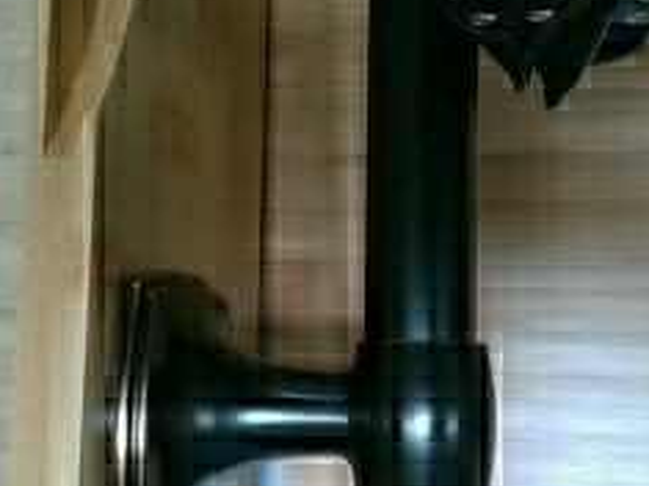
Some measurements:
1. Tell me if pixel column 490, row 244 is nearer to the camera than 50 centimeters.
yes
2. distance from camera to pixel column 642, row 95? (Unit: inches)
8.8 inches
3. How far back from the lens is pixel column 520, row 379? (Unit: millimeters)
220 millimeters
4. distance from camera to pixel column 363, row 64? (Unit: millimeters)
223 millimeters
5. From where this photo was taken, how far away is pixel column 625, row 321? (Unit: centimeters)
21.7 centimeters
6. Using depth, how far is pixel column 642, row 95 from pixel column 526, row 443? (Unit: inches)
3.8 inches
